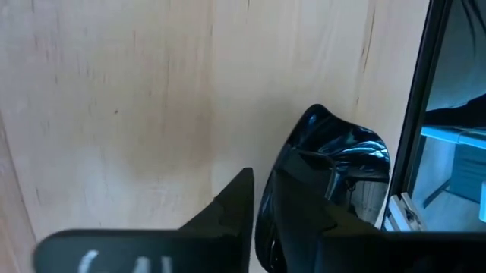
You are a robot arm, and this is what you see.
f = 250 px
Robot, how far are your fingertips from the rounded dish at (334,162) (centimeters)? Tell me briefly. The gap from the gripper tips to the rounded dish at (334,162) is around 4.3cm.
